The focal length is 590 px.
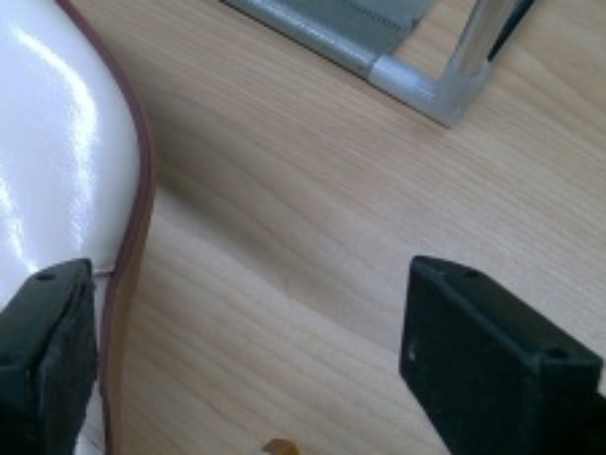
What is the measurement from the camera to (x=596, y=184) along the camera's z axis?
227mm

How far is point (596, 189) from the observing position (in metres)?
0.23

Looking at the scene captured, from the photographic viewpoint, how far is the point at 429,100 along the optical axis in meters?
0.23

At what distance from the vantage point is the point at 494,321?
0.270ft

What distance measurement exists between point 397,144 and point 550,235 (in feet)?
0.20

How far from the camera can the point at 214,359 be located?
7.36 inches

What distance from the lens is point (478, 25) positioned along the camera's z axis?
0.626 ft

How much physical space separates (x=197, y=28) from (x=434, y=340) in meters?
0.19

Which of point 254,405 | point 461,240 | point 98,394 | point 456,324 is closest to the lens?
point 456,324

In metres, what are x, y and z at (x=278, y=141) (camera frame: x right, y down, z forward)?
(-0.010, -0.032, 0.222)

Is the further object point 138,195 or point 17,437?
point 138,195

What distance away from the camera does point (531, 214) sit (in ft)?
0.72

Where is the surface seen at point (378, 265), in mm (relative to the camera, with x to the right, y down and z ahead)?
(25, 13, 206)

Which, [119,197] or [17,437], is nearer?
[17,437]

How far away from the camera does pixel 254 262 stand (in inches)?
7.94

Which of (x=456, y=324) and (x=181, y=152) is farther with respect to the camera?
(x=181, y=152)

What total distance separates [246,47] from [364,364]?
132 millimetres

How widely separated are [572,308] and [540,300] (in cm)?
1.0

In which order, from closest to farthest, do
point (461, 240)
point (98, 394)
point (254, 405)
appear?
1. point (98, 394)
2. point (254, 405)
3. point (461, 240)

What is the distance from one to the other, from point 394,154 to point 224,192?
0.06 m

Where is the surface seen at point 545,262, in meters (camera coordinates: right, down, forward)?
(0.080, 0.012, 0.213)

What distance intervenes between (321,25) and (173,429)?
0.16 meters

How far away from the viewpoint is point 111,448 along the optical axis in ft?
0.42
